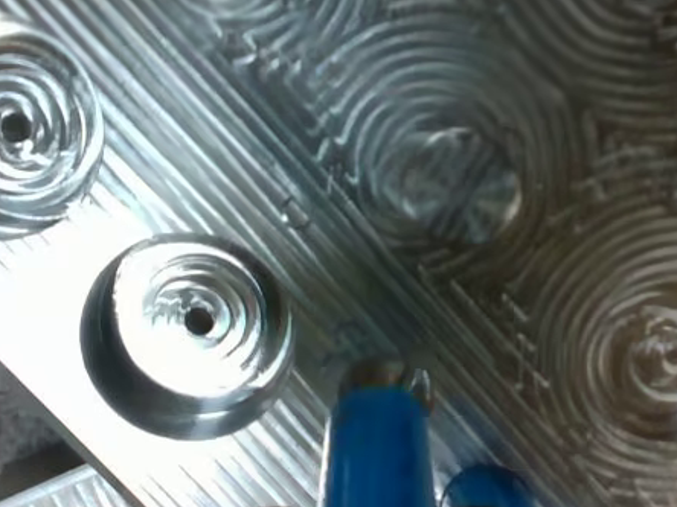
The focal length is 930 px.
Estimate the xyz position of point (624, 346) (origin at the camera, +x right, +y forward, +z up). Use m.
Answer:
(0.055, 0.180, -0.018)

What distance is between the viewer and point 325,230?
0.572 ft

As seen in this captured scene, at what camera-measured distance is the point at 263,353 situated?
17.8 cm

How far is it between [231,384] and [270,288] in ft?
0.07

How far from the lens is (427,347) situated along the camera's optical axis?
0.18 meters

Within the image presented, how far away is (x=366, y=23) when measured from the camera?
169 mm

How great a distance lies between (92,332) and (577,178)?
0.314ft

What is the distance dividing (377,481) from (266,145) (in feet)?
0.24

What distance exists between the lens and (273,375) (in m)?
0.18

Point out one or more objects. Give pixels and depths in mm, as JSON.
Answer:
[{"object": "empty round pocket", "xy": [186, 334], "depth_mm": 179}]

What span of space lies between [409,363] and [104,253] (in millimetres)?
61

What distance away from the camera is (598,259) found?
0.581 ft

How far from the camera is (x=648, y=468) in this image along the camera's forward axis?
183mm

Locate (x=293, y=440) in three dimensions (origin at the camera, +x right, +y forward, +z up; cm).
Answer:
(-0.9, 18.0, -3.7)

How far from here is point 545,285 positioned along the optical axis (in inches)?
6.98
